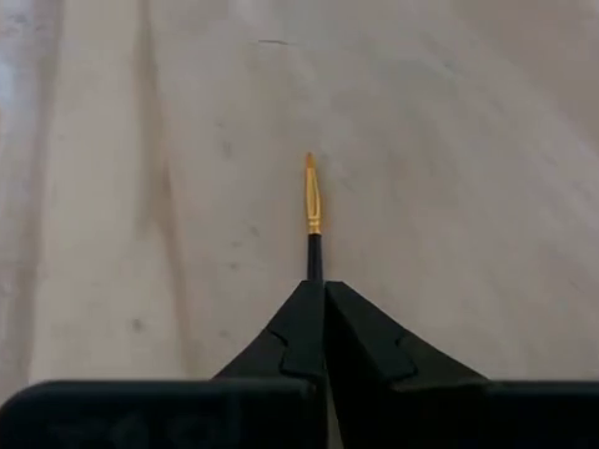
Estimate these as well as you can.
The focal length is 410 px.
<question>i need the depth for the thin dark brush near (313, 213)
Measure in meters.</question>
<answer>About 0.124 meters.</answer>
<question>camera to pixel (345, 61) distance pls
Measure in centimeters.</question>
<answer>About 15.8 centimeters.</answer>
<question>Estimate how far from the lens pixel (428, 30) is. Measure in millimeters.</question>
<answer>About 165 millimeters.</answer>
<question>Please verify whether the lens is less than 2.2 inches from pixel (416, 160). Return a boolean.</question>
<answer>False</answer>
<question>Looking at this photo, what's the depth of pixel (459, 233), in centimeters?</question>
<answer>About 11.8 centimeters.</answer>
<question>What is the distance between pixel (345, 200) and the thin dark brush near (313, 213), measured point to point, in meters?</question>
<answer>About 0.011 meters.</answer>
